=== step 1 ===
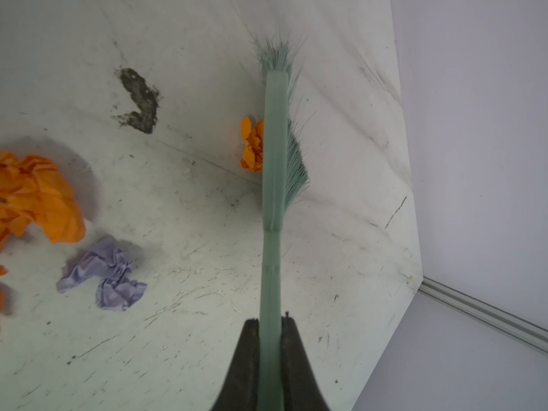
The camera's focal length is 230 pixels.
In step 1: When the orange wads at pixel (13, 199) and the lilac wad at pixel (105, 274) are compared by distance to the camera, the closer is the orange wads.
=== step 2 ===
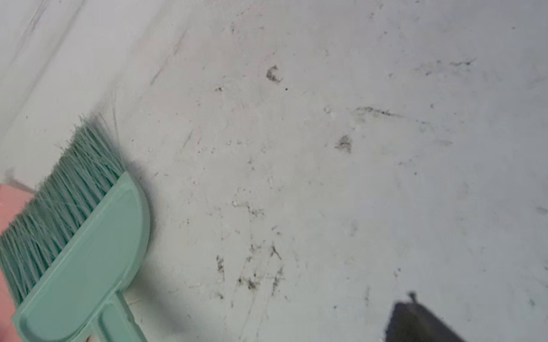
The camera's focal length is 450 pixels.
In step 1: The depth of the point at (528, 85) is 24.6cm.
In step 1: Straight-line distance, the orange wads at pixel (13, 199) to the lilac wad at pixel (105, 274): 5.2cm.
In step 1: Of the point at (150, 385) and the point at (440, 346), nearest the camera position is the point at (150, 385).
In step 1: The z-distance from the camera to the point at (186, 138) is 14.8cm.
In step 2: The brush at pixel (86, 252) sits 28.5cm from the camera.
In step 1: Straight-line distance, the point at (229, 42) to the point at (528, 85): 31.1cm.
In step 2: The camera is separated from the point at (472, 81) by 22.6cm.
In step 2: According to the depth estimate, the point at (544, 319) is 21.2cm from the camera.
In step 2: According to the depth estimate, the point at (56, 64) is 35.7cm from the camera.
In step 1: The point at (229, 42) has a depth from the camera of 15.1cm.
